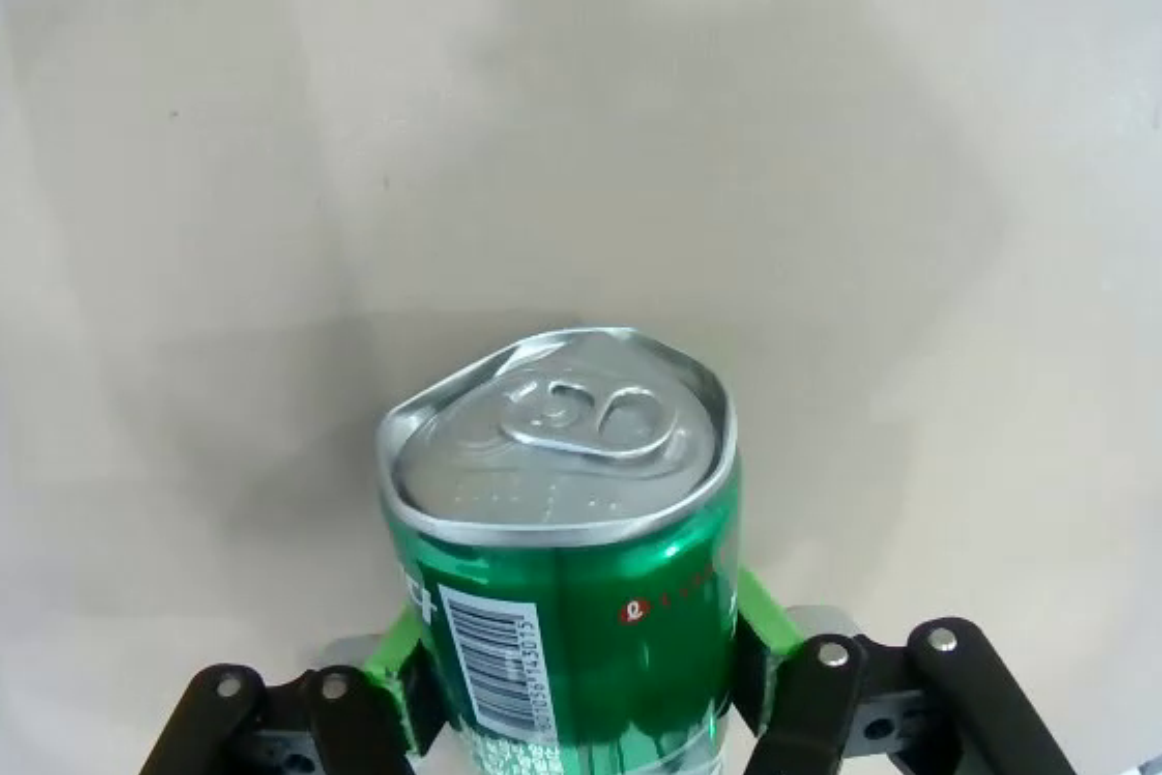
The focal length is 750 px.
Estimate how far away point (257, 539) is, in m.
0.144
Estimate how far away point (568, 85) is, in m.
0.110
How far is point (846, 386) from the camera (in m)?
0.138
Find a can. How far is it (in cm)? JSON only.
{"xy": [560, 481], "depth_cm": 9.3}
